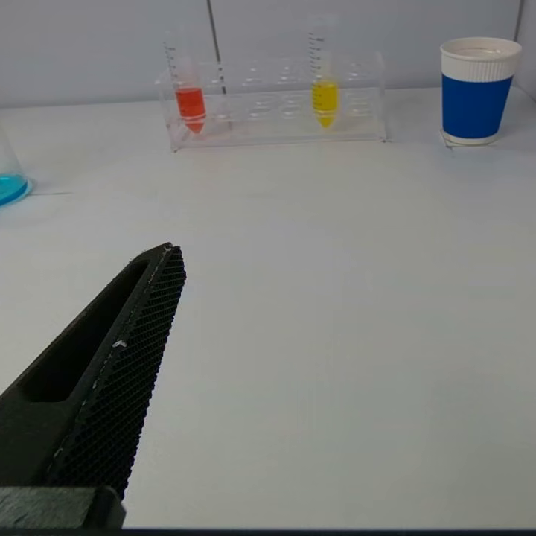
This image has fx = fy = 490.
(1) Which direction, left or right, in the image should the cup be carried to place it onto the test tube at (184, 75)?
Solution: left
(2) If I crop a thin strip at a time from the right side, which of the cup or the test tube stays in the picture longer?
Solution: the test tube
